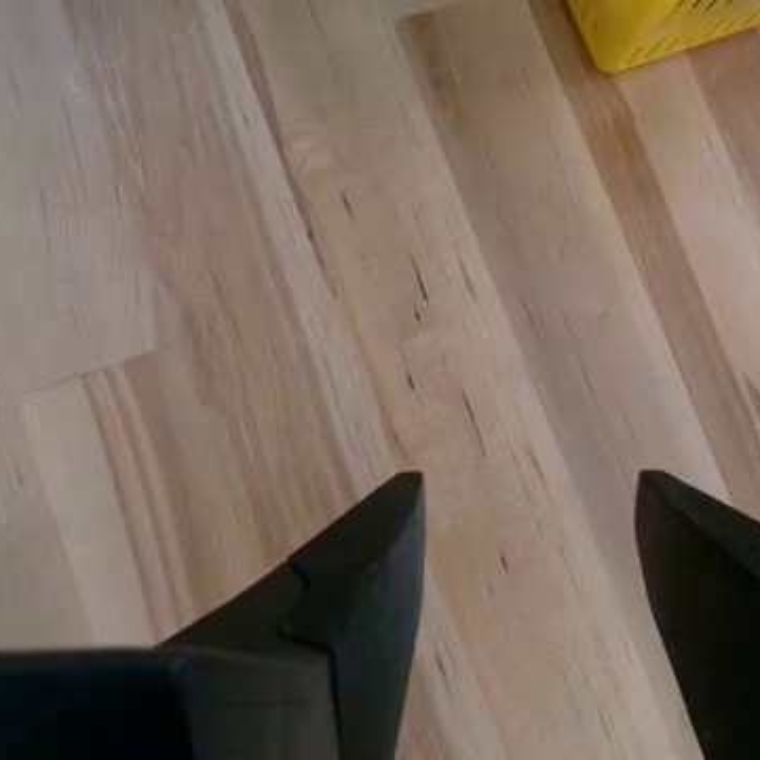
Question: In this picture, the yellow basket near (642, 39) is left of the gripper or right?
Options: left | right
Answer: right

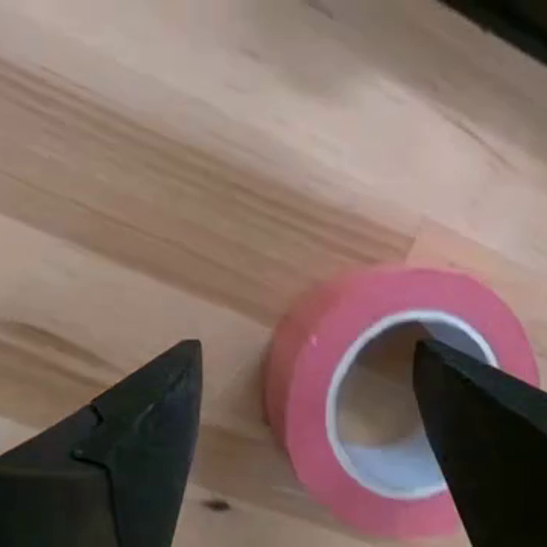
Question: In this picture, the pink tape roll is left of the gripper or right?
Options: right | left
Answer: right

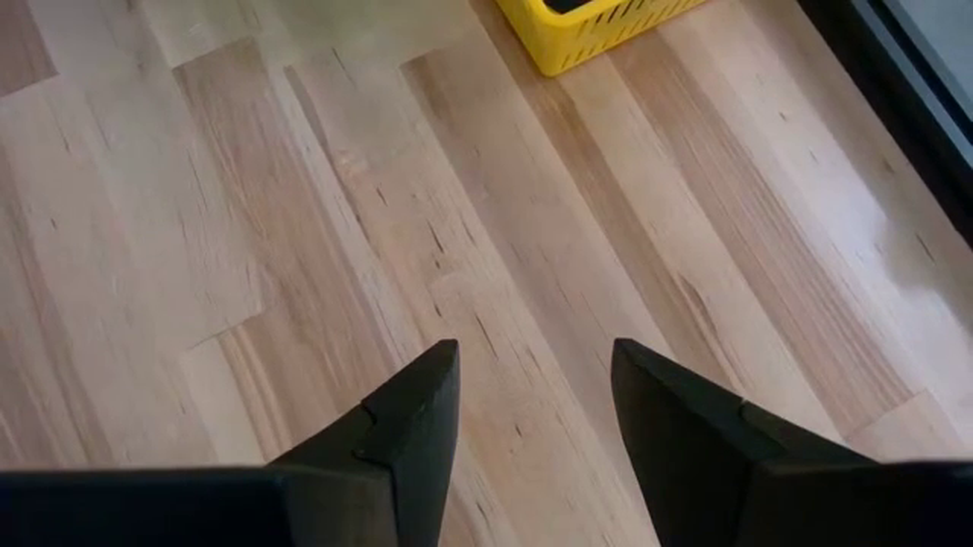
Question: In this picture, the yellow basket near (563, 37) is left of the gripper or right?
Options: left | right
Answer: right

